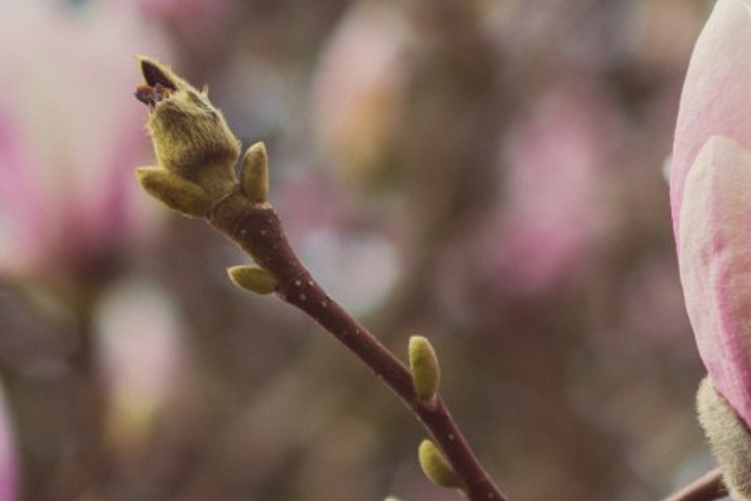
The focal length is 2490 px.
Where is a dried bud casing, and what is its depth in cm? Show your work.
Location: (188, 131)
Endpoints: (142, 60), (225, 192)
Size in the image = sqrt((225 - 142)**2 + (192 - 60)**2) = 156 px
Real size ~ 2.0 cm
Distance from the camera = focal length * real size / size in the image = 2490 * 2.0 / 156 = 31.9 cm
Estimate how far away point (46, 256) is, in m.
0.626
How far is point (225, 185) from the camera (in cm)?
32.6
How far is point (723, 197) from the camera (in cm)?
33.4
